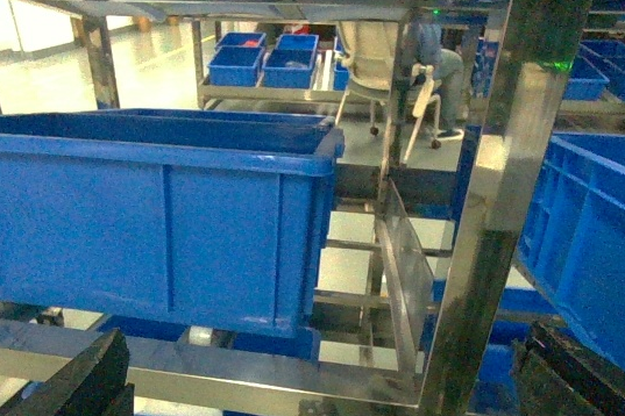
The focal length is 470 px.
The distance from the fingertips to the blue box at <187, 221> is thirty-three centimetres.
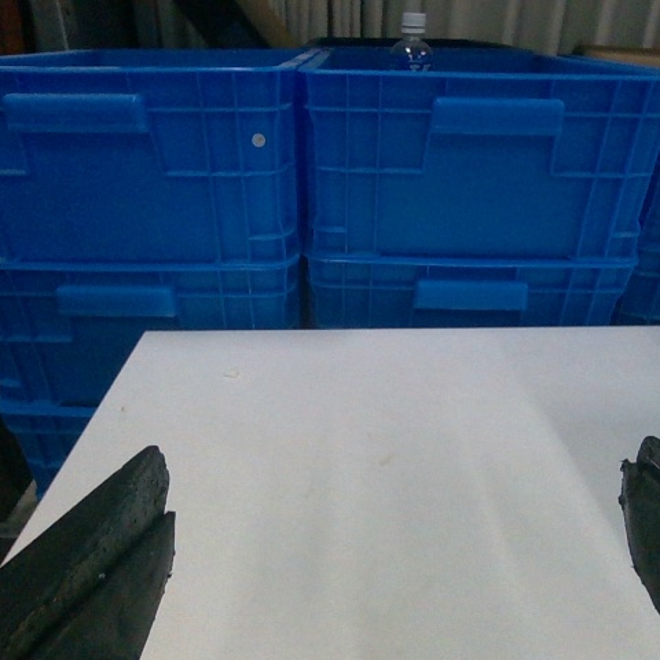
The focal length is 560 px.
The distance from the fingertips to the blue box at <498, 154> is forty-two centimetres.
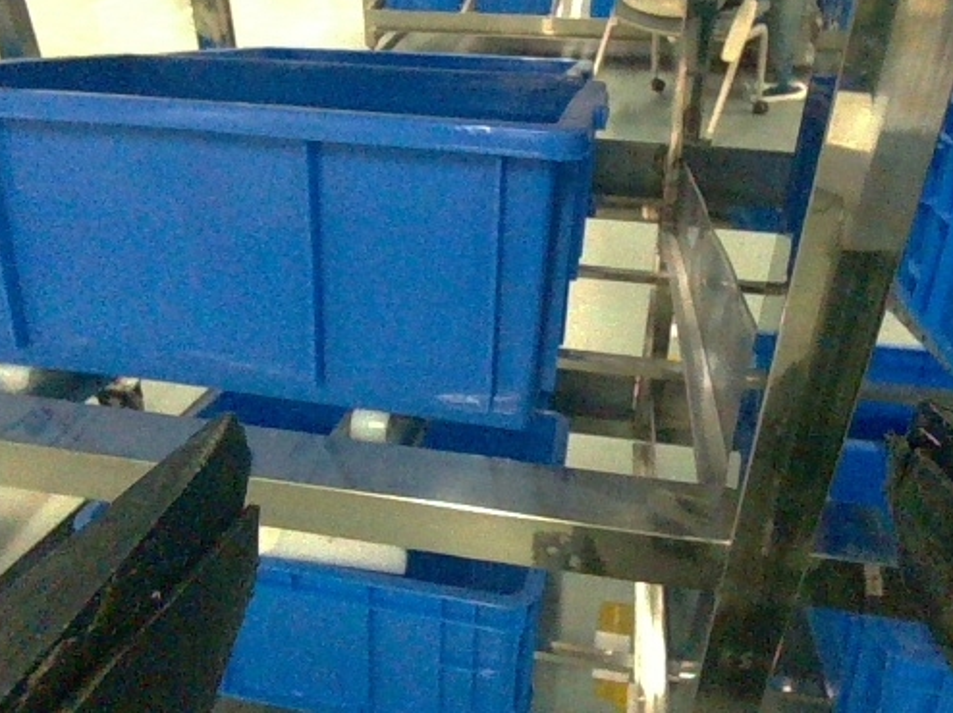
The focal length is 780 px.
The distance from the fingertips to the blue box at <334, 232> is thirty-three centimetres.
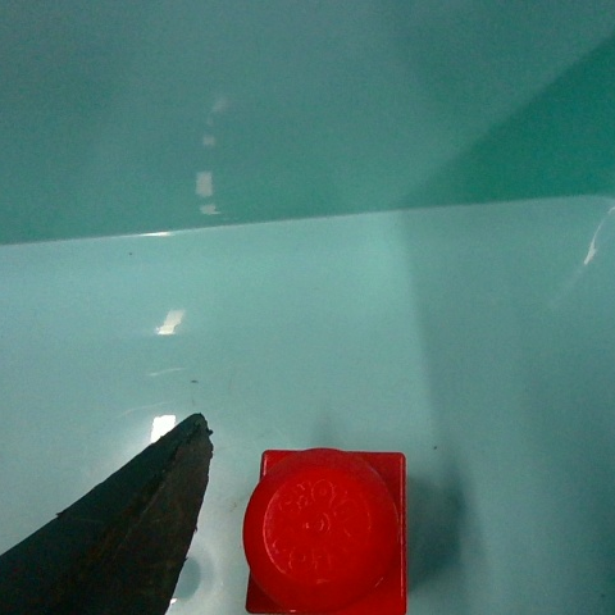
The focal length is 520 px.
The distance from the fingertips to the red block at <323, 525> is three centimetres.
